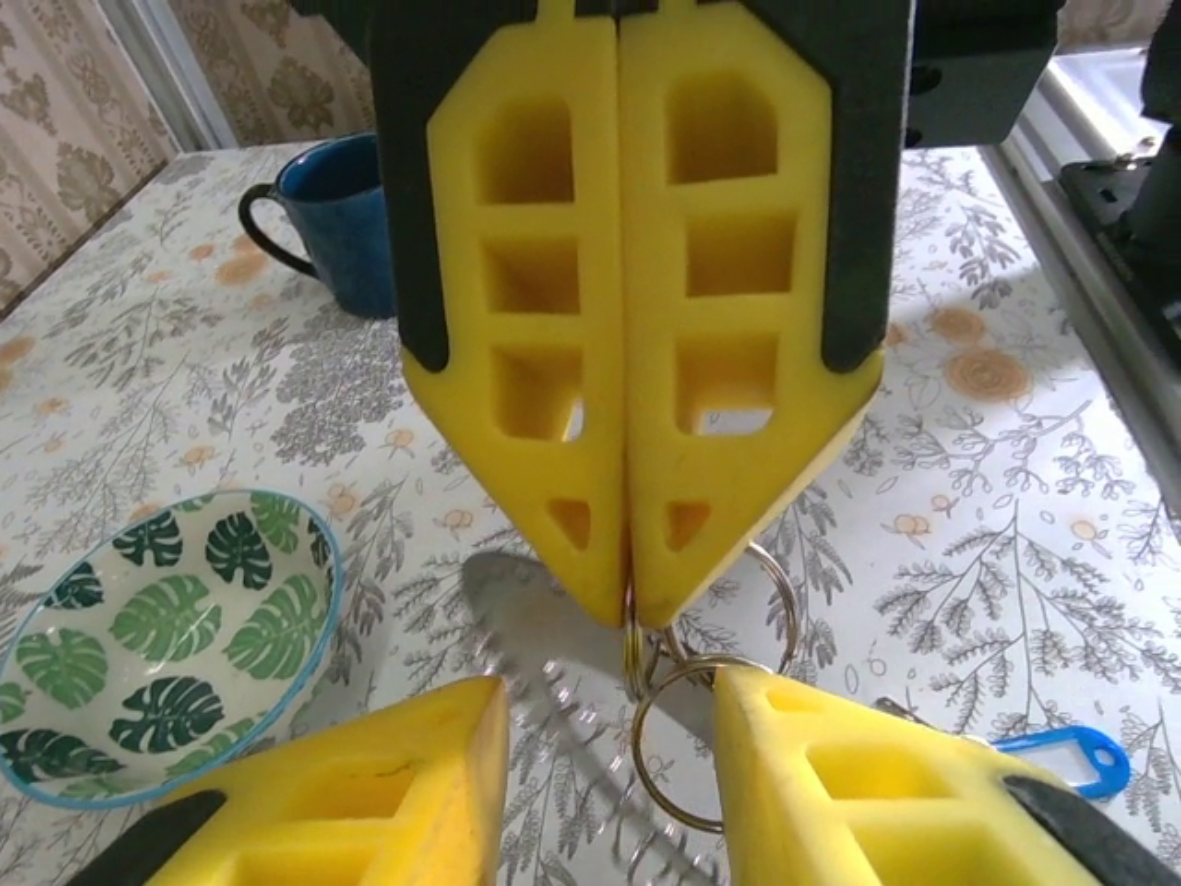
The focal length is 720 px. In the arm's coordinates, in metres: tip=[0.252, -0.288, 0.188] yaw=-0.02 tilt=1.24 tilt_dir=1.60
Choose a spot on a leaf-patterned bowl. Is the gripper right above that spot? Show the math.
Leaf-patterned bowl: at (170, 654)
Where the gripper would land: (610, 707)
Offset right in the image ≈ -0.206 m
Offset up in the image ≈ 0.106 m
Image right, in the arm's axes = (cos(yaw), sin(yaw)) = (cos(-0.02), sin(-0.02)) = (1.000, -0.020)
Image up, in the arm's axes = (-sin(yaw), cos(yaw)) = (0.020, 1.000)
Move = offset right × image right + offset up × image up = -0.206 × (1.000, -0.020) + 0.106 × (0.020, 1.000) = (-0.204, 0.110) m
Goal = tip + move = (0.252, -0.288) + (-0.204, 0.110) = (0.048, -0.178) m
Length of the move = √((-0.204)² + 0.110²) = 0.232 m
Lined up (within 0.02 m)? 0.232 ≥ 0.02, so no
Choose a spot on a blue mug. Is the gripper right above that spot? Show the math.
Blue mug: at (355, 272)
Where the gripper would land: (610, 707)
Offset right in the image ≈ -0.169 m
Offset up in the image ≈ 0.337 m
Image right, in the arm's axes = (cos(yaw), sin(yaw)) = (cos(-0.02), sin(-0.02)) = (1.000, -0.020)
Image up, in the arm's axes = (-sin(yaw), cos(yaw)) = (0.020, 1.000)
Move = offset right × image right + offset up × image up = -0.169 × (1.000, -0.020) + 0.337 × (0.020, 1.000) = (-0.162, 0.340) m
Goal = tip + move = (0.252, -0.288) + (-0.162, 0.340) = (0.090, 0.052) m
Length of the move = √((-0.162)² + 0.340²) = 0.377 m
Lined up (within 0.02 m)? 0.377 ≥ 0.02, so no
